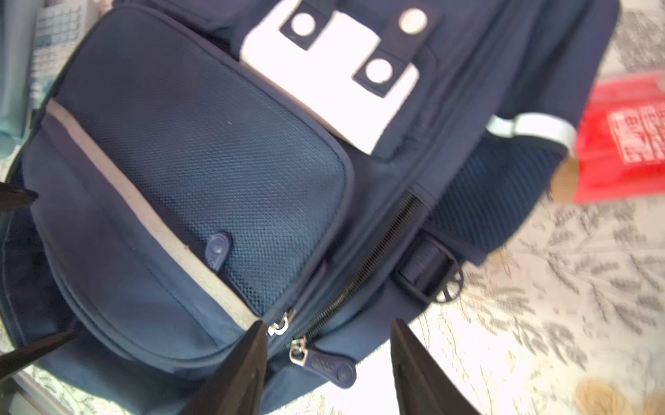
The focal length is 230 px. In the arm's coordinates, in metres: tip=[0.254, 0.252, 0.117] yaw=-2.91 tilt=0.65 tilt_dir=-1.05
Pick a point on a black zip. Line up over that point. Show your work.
Black zip: at (409, 205)
Where the gripper would land: (340, 307)
Gap right in the picture: about 0.041 m
Gap up in the picture: about 0.054 m
Picture right, in the arm's axes = (cos(yaw), sin(yaw)) = (cos(-2.91), sin(-2.91)) = (-0.973, -0.230)
Picture up, in the arm's axes = (-sin(yaw), cos(yaw)) = (0.230, -0.973)
Move = gap right * picture right + gap up * picture up = 0.041 * (-0.973, -0.230) + 0.054 * (0.230, -0.973) = (-0.027, -0.062) m
Target = tip + move = (0.254, 0.252) + (-0.027, -0.062) = (0.227, 0.190) m
Distance to move = sqrt((-0.027)^2 + (-0.062)^2) = 0.068 m
Lined up already (within 0.02 m)? 0.068 >= 0.02, so no
